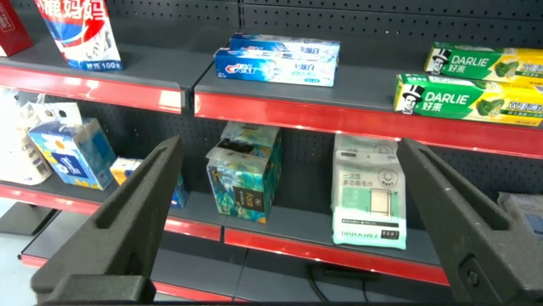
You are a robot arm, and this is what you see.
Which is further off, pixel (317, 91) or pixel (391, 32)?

pixel (391, 32)

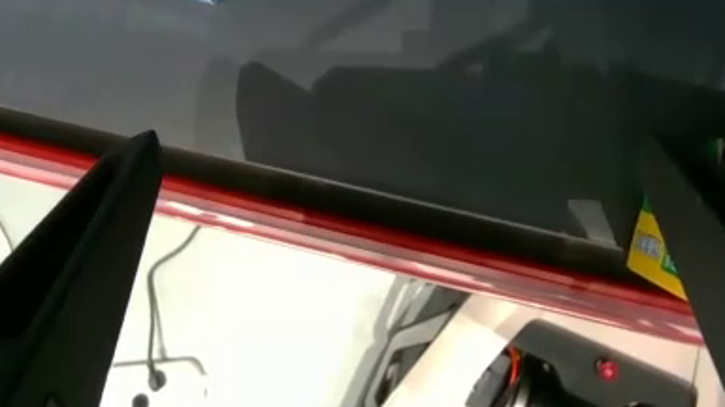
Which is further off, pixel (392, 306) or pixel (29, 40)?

pixel (392, 306)

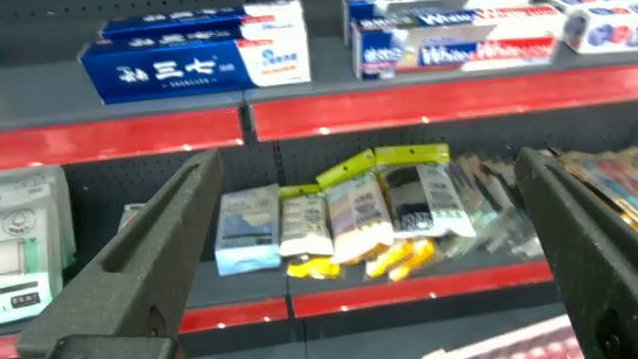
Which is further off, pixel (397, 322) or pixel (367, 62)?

pixel (397, 322)

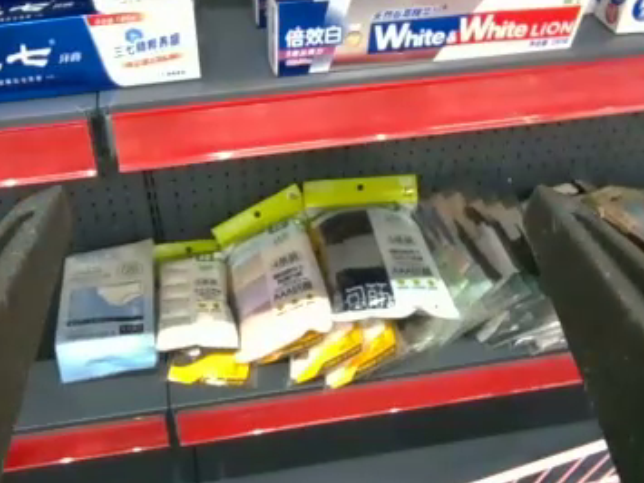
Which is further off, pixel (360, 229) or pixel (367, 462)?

pixel (367, 462)

